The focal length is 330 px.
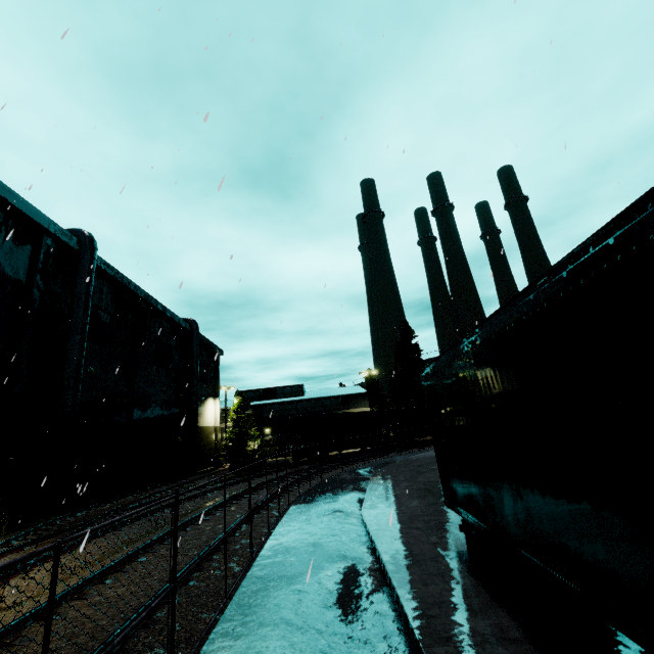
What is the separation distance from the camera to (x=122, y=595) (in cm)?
634

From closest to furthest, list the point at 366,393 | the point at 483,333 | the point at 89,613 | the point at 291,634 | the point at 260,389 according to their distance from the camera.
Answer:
the point at 483,333, the point at 291,634, the point at 89,613, the point at 366,393, the point at 260,389

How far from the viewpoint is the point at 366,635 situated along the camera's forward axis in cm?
508

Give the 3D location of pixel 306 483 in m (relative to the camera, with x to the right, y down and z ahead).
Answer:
(-1.18, 8.85, 18.45)

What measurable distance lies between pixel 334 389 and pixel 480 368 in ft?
177

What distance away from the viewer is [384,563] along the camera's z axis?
6.47 m

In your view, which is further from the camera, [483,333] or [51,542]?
[51,542]

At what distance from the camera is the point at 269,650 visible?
4.45 m

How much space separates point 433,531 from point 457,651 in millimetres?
4478

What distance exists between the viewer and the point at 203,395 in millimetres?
41438

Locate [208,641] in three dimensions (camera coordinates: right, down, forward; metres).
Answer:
(-1.74, 4.63, 4.82)

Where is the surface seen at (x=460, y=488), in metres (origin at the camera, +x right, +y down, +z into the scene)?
(2.39, 2.90, 5.86)

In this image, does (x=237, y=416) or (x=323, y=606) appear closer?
(x=323, y=606)

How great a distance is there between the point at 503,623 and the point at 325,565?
13.0 ft

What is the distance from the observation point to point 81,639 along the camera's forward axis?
16.3ft

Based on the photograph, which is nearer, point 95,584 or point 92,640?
point 92,640

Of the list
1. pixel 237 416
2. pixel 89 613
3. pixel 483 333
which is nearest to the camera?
pixel 483 333

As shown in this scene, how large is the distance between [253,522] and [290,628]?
20.8ft

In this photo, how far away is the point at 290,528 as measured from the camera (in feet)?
33.4

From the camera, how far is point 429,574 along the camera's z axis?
5.79 m

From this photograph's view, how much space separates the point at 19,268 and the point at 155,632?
2002 cm

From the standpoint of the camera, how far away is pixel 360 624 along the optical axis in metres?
5.36

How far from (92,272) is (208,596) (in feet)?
66.7
